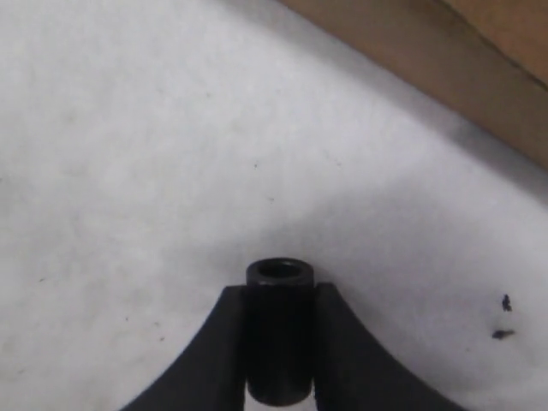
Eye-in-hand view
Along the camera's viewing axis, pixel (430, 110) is 11.5 centimeters out.
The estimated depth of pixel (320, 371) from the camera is 10.2 centimeters.
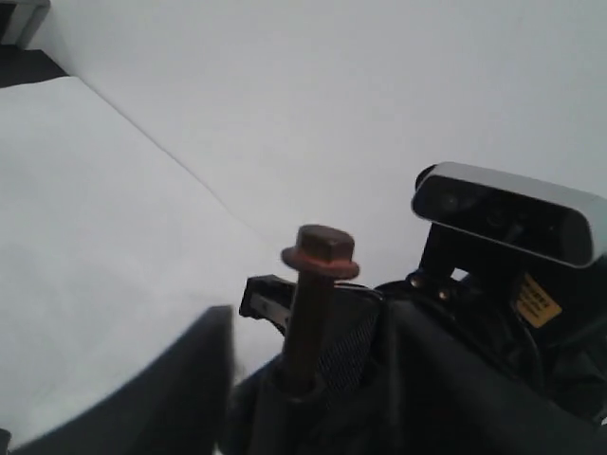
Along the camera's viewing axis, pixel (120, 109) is 70.8 centimeters out.
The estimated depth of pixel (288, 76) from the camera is 63.6 centimeters.
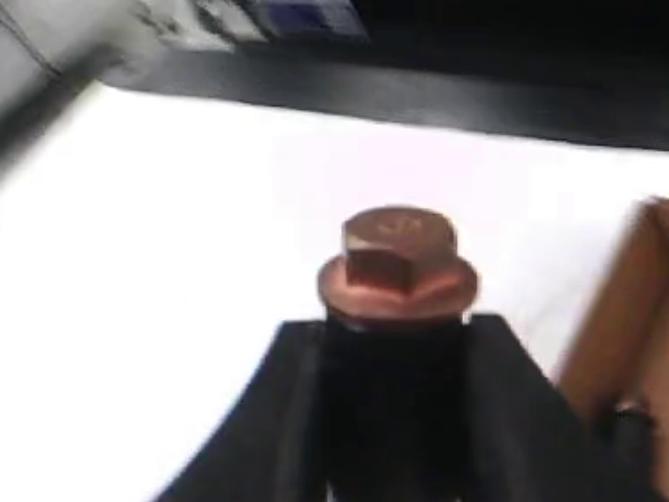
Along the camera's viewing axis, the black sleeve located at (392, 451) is 11.1 centimeters out.
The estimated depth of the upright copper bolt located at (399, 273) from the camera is 10.4 centimeters.
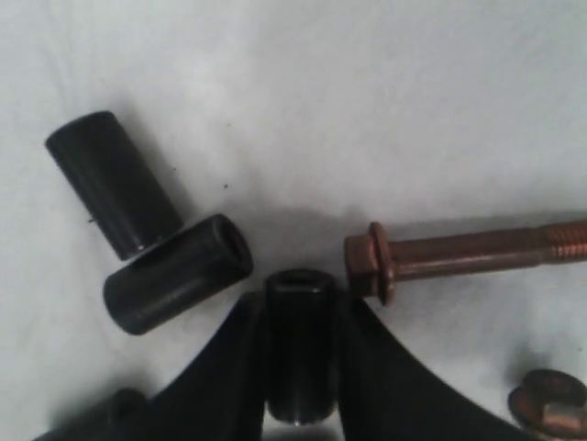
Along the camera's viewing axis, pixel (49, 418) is 13.4 centimeters out.
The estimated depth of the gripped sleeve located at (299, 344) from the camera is 10.4 centimeters.
